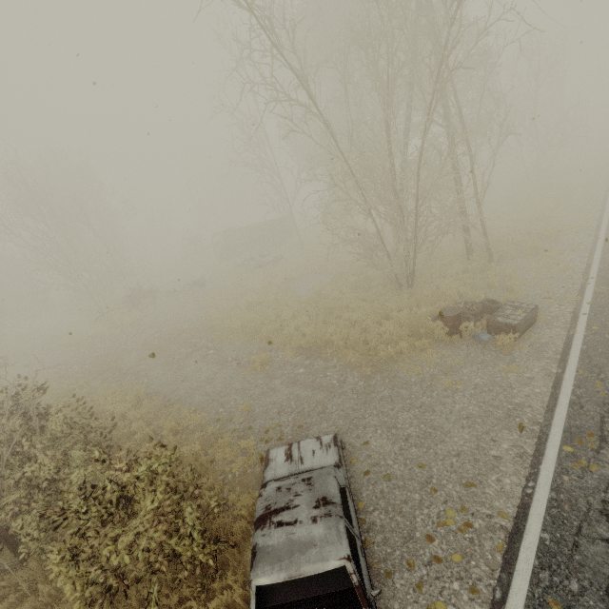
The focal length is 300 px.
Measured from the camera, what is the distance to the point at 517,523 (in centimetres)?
461

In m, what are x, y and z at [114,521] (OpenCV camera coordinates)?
(-3.38, 3.87, 5.43)

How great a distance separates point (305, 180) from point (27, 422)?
391 inches

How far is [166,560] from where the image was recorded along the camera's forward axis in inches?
180

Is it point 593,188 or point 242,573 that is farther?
point 593,188

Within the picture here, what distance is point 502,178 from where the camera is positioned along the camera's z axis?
27.5 meters

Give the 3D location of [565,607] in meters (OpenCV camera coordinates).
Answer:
(3.14, 3.64, 3.66)

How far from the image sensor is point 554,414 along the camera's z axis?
5977 mm

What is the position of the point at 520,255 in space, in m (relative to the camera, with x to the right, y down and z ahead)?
(9.34, -2.11, 13.13)

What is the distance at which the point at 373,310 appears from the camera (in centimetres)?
1191

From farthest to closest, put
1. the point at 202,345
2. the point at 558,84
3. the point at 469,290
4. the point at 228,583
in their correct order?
the point at 558,84, the point at 202,345, the point at 469,290, the point at 228,583

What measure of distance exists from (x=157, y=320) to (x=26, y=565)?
14355mm

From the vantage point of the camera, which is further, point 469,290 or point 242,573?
point 469,290

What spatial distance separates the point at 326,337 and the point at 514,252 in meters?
8.99

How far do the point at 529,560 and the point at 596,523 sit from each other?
1116 mm

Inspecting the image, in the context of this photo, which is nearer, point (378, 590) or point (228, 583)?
point (378, 590)

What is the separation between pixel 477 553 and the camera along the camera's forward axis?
447 centimetres

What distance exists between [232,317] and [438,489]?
11.9 m

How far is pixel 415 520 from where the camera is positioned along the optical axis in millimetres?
5094

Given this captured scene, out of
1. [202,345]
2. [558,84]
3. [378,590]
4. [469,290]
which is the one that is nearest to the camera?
[378,590]

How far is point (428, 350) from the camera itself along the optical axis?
892 centimetres
